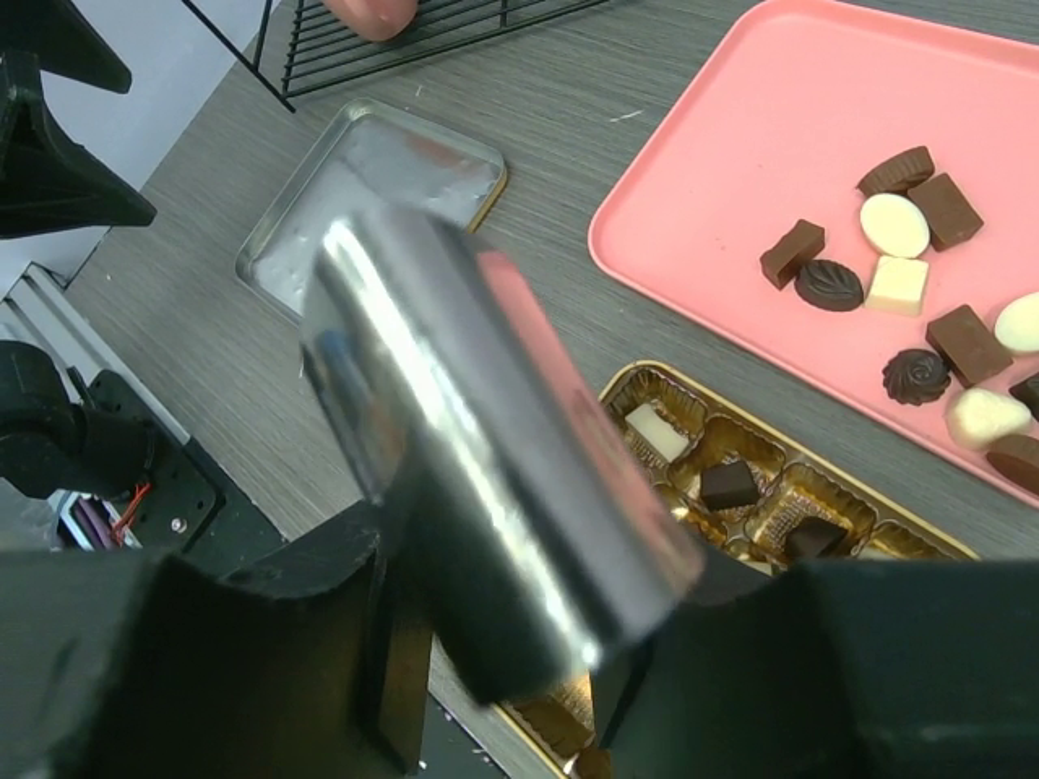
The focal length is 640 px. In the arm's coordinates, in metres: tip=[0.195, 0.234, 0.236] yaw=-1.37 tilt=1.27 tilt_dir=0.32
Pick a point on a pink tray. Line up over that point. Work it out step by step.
Pink tray: pixel (817, 88)
Going straight down, the gripper lands at: (671, 562)
Offset right in the image ≈ 0.114 m
Offset up in the image ≈ 0.275 m
Image right, in the arm's axes = (cos(yaw), sin(yaw)) = (cos(-1.37), sin(-1.37)) = (0.199, -0.980)
Image up, in the arm's axes = (-sin(yaw), cos(yaw)) = (0.980, 0.199)
Move = offset right × image right + offset up × image up = 0.114 × (0.199, -0.980) + 0.275 × (0.980, 0.199) = (0.292, -0.057) m
Goal = tip + move = (0.195, 0.234) + (0.292, -0.057) = (0.487, 0.177) m
Length of the move = √(0.292² + (-0.057)²) = 0.298 m
Already lined up (within 0.02 m)? 0.298 ≥ 0.02, so no
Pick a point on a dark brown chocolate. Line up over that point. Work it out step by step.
Dark brown chocolate: pixel (958, 333)
Going straight down, the gripper lands at: (671, 562)
Offset right in the image ≈ 0.149 m
Offset up in the image ≈ 0.099 m
Image right, in the arm's axes = (cos(yaw), sin(yaw)) = (cos(-1.37), sin(-1.37)) = (0.199, -0.980)
Image up, in the arm's axes = (-sin(yaw), cos(yaw)) = (0.980, 0.199)
Move = offset right × image right + offset up × image up = 0.149 × (0.199, -0.980) + 0.099 × (0.980, 0.199) = (0.127, -0.126) m
Goal = tip + move = (0.195, 0.234) + (0.127, -0.126) = (0.322, 0.108) m
Length of the move = √(0.127² + (-0.126)²) = 0.179 m
Already lined up (within 0.02 m)? 0.179 ≥ 0.02, so no
